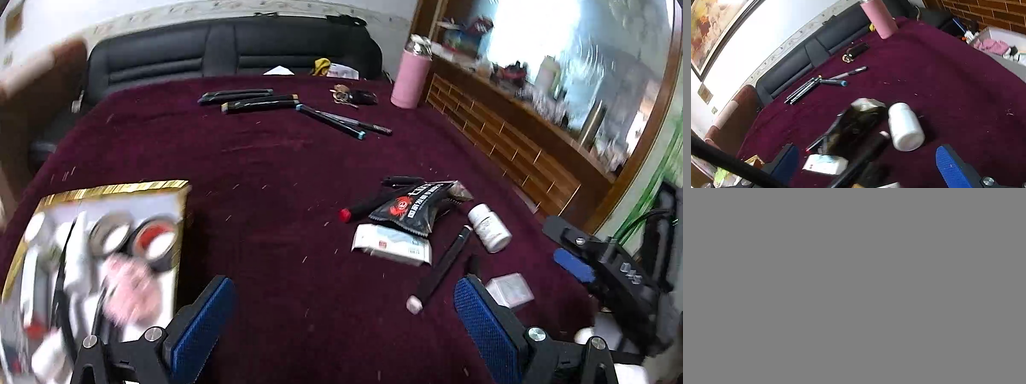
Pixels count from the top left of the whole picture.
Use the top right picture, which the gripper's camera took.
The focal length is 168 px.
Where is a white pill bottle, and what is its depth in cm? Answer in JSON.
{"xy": [904, 126], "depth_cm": 18.2}
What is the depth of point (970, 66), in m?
0.224
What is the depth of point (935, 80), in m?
0.256
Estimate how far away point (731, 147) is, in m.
1.108
